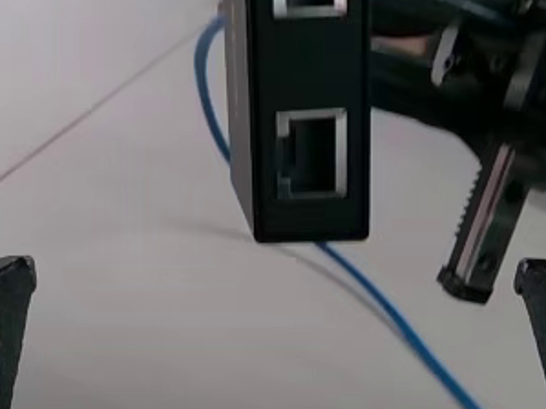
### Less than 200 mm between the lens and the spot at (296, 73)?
yep

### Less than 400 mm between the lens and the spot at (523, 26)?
yep

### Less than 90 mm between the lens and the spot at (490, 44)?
nope

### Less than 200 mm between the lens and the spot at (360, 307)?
nope

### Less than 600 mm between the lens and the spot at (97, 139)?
yep

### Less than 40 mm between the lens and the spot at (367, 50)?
nope

